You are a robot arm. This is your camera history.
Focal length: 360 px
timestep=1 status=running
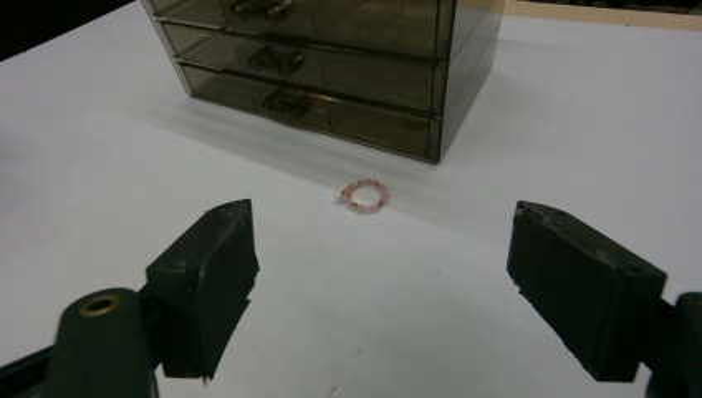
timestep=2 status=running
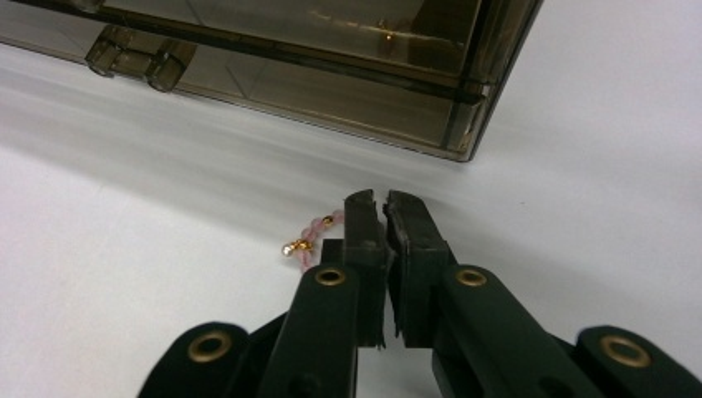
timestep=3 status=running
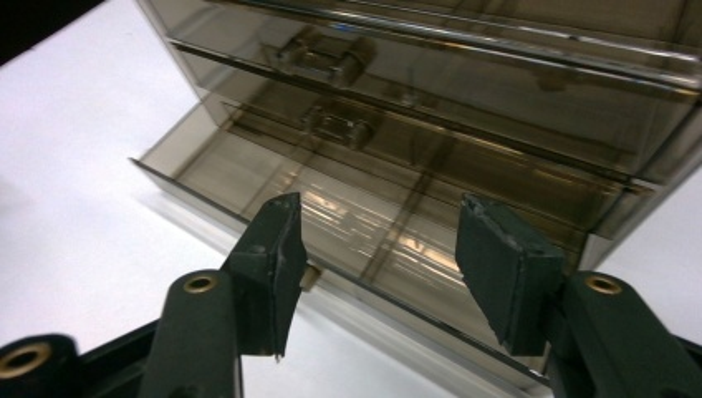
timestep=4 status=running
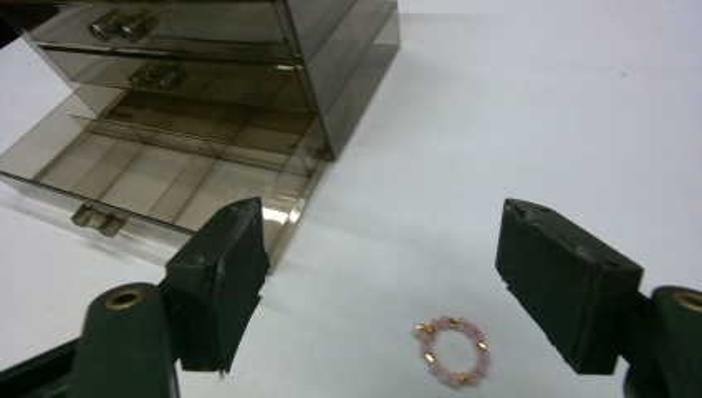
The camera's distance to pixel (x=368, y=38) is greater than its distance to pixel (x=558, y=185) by 4.4 cm.
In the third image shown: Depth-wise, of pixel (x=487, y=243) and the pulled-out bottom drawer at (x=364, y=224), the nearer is pixel (x=487, y=243).
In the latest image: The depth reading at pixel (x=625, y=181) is 18.1 cm.
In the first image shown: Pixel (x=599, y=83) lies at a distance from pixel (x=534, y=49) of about 6.9 cm.
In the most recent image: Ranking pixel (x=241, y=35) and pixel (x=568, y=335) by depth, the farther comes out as pixel (x=241, y=35).
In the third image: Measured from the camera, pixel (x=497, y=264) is 7.5 cm away.
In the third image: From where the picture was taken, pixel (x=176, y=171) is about 23.4 cm away.
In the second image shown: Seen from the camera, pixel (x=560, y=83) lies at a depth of 12.2 cm.
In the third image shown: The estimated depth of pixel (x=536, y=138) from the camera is 11.1 cm.
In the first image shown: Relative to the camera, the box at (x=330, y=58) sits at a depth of 21.5 cm.
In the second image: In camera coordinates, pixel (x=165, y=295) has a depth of 11.5 cm.
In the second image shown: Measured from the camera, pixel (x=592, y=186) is 11.0 cm away.
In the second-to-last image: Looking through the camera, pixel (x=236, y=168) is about 22.8 cm away.
